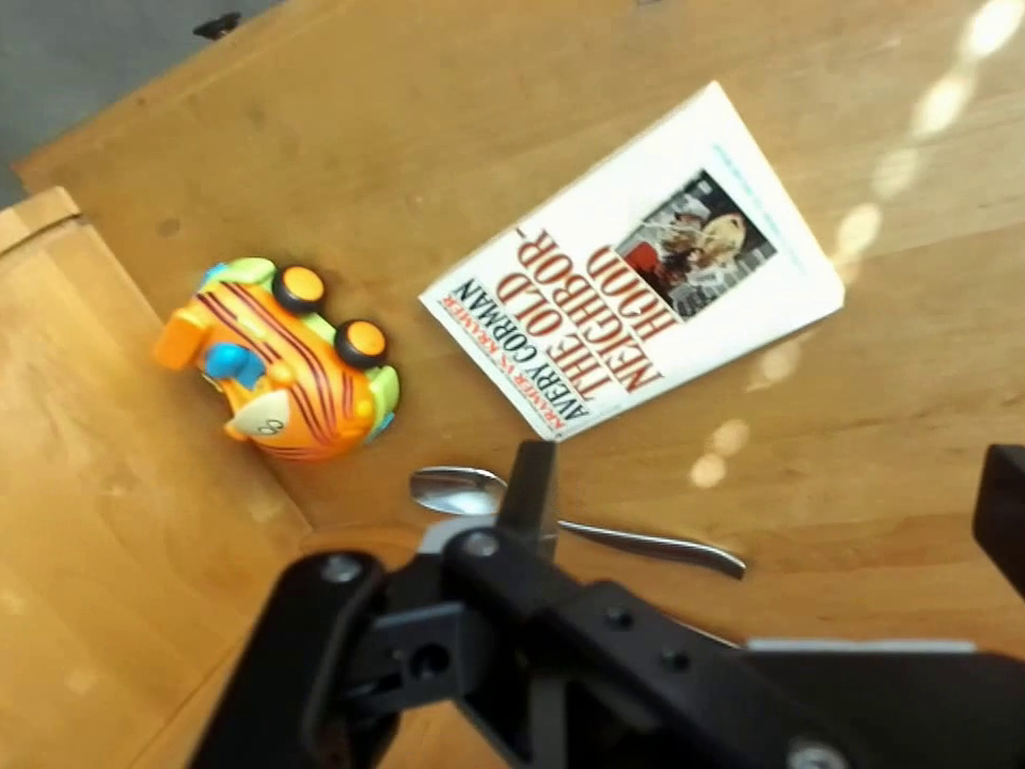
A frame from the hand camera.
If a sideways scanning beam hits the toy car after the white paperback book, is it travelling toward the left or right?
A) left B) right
A
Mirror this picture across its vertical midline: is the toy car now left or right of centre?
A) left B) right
B
